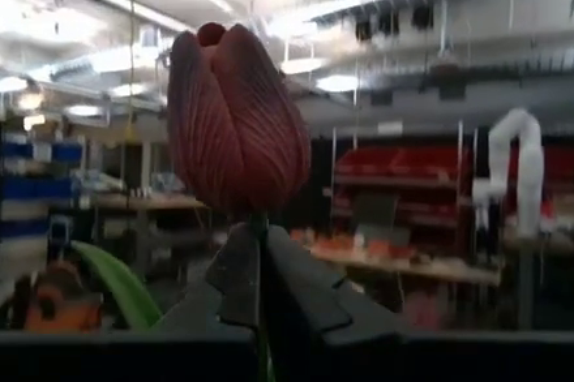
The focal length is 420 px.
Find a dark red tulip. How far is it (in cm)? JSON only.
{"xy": [240, 146], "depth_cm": 9.6}
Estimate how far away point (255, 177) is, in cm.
9.6
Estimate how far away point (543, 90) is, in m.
4.016
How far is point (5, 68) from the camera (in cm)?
535.1
